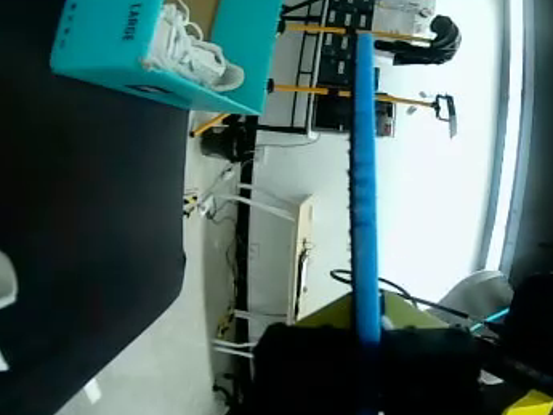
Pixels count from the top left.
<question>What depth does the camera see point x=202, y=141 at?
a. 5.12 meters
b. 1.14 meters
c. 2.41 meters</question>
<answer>c.</answer>
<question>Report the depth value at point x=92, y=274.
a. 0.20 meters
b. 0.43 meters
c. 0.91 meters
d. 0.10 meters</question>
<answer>b.</answer>
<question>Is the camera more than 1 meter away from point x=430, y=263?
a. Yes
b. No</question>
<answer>a.</answer>
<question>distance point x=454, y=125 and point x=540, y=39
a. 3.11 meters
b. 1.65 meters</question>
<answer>b.</answer>
